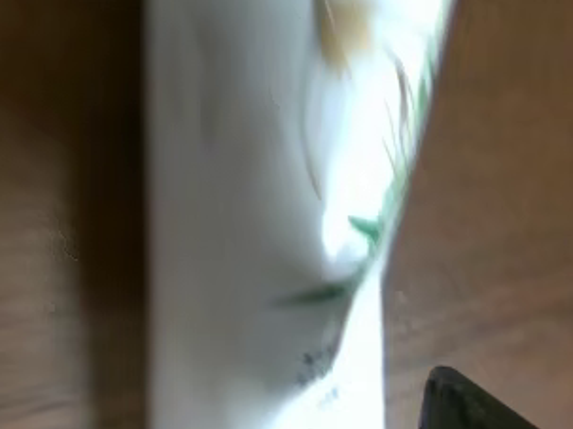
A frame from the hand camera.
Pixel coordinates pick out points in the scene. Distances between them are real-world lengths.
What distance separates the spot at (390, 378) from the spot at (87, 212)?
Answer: 103 mm
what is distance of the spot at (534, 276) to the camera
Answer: 205 mm
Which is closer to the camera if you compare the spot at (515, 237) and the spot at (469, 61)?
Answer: The spot at (469, 61)
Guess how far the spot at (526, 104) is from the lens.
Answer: 181 mm
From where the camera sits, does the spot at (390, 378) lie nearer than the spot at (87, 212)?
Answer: No
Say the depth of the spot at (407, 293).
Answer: 174 mm
